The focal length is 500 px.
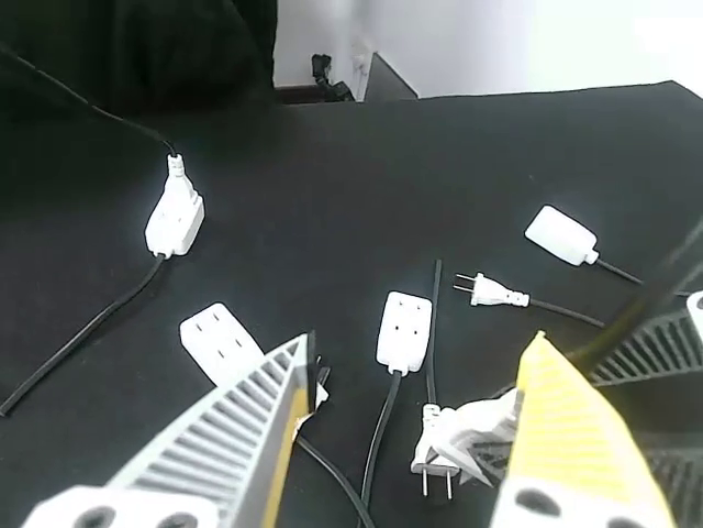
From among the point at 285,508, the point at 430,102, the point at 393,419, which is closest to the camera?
the point at 285,508

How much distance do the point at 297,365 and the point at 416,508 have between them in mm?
185

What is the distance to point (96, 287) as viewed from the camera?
317 millimetres

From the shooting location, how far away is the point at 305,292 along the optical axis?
33.7 cm

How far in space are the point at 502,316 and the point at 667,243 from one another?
0.19 metres

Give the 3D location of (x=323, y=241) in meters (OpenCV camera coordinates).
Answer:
(-0.012, -0.013, 0.370)

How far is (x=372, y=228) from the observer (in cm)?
38.5

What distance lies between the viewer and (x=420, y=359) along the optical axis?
30.8 cm

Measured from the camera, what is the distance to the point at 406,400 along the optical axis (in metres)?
0.30

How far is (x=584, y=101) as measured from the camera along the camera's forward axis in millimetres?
557

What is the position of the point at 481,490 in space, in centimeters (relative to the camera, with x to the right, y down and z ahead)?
(7.5, 12.3, 26.7)

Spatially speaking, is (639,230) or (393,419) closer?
(393,419)

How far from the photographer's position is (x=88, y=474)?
24.7 cm

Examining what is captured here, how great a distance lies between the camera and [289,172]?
0.41 metres

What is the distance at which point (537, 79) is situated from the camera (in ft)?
3.09

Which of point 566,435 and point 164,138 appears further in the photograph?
point 164,138

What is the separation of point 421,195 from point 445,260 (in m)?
0.07

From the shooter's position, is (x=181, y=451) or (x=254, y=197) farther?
(x=254, y=197)

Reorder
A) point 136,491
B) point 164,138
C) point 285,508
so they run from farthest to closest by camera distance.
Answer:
point 164,138, point 285,508, point 136,491

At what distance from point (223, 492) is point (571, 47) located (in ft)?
3.20

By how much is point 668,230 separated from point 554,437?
1.389ft

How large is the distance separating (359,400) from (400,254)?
0.12m

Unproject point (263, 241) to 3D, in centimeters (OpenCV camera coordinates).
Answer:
(-5.6, -1.2, 36.2)
